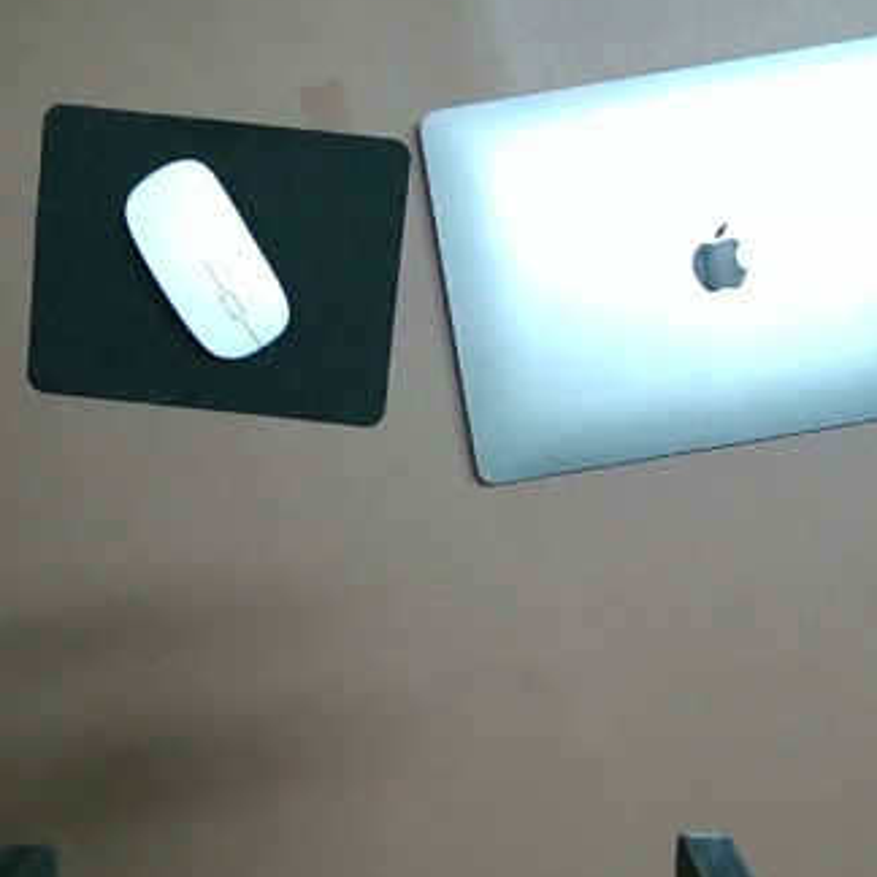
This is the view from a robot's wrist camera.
Would placing the laptop require less free space than placing the white mouse?
(A) yes
(B) no
B
If I crop a thin strip at a time from the left side, which of the laptop or the white mouse stays in the picture longer?
(A) the laptop
(B) the white mouse
A
With a single light equally far from each, which of the white mouse or the laptop would shade a bigger patch of the surface behind it?
(A) the white mouse
(B) the laptop
B
If the white mouse tows the laptop behind it, which way is the pair heading in the image, left or right?
(A) right
(B) left
B
